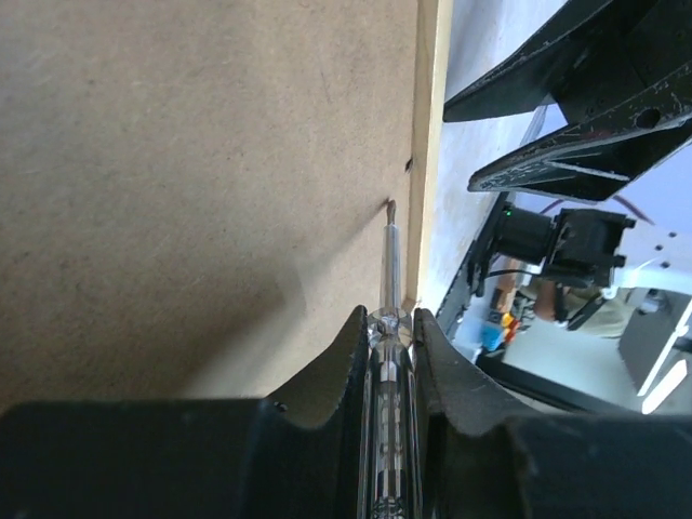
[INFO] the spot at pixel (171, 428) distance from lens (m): 0.034
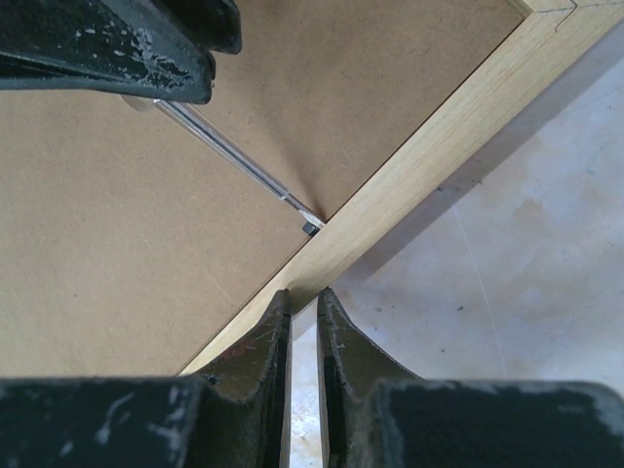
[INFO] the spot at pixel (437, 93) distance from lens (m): 0.119
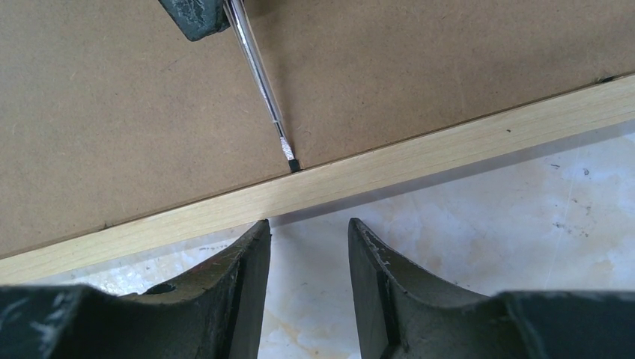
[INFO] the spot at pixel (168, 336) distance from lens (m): 0.050
